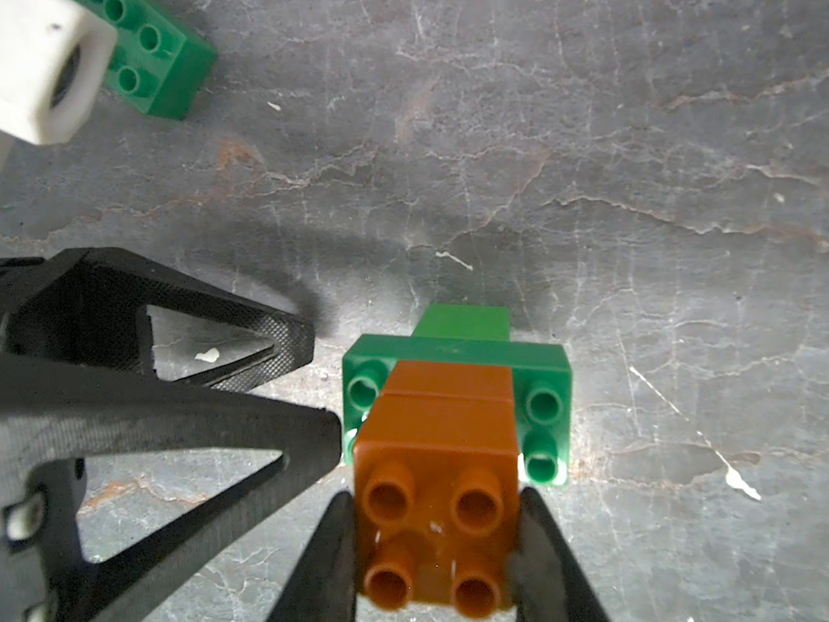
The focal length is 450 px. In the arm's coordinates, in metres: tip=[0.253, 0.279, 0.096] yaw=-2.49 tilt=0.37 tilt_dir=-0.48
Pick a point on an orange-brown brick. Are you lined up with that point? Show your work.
Orange-brown brick: at (437, 449)
Spot straight below the gripper: (438, 511)
Gap right in the picture ≈ 0.001 m
Gap up in the picture ≈ 0.018 m
Picture right, in the arm's axes = (cos(yaw), sin(yaw)) = (cos(-2.49), sin(-2.49)) = (-0.795, -0.606)
Picture up, in the arm's axes = (-sin(yaw), cos(yaw)) = (0.606, -0.795)
Move = gap right × picture right + gap up × picture up = 0.001 × (-0.795, -0.606) + 0.018 × (0.606, -0.795) = (0.010, -0.015) m
New position = tip + move = (0.253, 0.279) + (0.010, -0.015) = (0.263, 0.264) m
Distance to move = √(0.010² + (-0.015)²) = 0.018 m
Lined up (within 0.02 m)? 0.018 < 0.02, so yes
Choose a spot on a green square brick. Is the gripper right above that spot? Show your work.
Green square brick: at (541, 367)
Spot straight below the gripper: (438, 511)
Gap right in the picture ≈ 0.022 m
Gap up in the picture ≈ 0.019 m
Picture right, in the arm's axes = (cos(yaw), sin(yaw)) = (cos(-2.49), sin(-2.49)) = (-0.795, -0.606)
Picture up, in the arm's axes = (-sin(yaw), cos(yaw)) = (0.606, -0.795)
Move = gap right × picture right + gap up × picture up = 0.022 × (-0.795, -0.606) + 0.019 × (0.606, -0.795) = (-0.006, -0.028) m
New position = tip + move = (0.253, 0.279) + (-0.006, -0.028) = (0.247, 0.251) m
Distance to move = √((-0.006)² + (-0.028)²) = 0.029 m
Lined up (within 0.02 m)? 0.029 ≥ 0.02, so no
